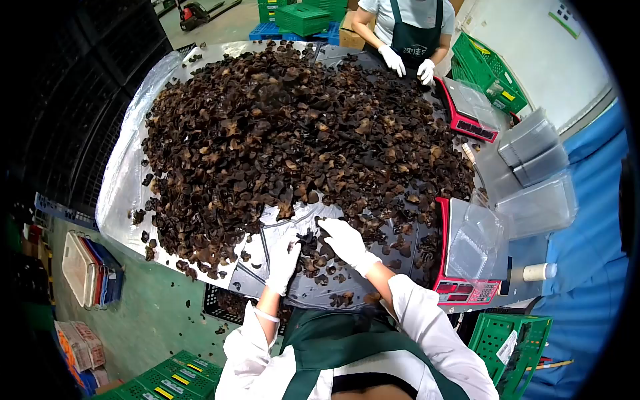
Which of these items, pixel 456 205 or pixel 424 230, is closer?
pixel 456 205

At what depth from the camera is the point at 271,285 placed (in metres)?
0.43

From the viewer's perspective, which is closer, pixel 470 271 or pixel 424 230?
pixel 470 271

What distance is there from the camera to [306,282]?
513 millimetres

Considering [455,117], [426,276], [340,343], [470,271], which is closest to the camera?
[340,343]

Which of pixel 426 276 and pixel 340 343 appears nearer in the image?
pixel 340 343

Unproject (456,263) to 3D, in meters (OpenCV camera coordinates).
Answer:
(0.356, 0.155, 0.440)

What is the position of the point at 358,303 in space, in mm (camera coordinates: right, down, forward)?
(101, 264, 502)

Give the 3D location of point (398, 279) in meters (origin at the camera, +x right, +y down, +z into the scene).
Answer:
(0.162, 0.155, 0.384)

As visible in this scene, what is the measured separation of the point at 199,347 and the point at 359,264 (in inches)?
62.92

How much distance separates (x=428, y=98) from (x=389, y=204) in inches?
24.14

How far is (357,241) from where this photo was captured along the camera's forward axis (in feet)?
1.57

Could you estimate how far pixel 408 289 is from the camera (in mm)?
358

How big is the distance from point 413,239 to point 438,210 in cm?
12.6

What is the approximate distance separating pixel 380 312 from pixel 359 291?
0.285ft

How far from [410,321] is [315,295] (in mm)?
264

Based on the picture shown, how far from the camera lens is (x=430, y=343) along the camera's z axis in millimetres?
244

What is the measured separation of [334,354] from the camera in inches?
8.94

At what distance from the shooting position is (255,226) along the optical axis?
53.0 cm

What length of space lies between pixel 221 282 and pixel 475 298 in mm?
787

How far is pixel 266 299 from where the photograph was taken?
1.355 feet

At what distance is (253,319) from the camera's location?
377 millimetres

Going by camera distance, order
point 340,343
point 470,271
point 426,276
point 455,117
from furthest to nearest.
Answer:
point 455,117
point 426,276
point 470,271
point 340,343
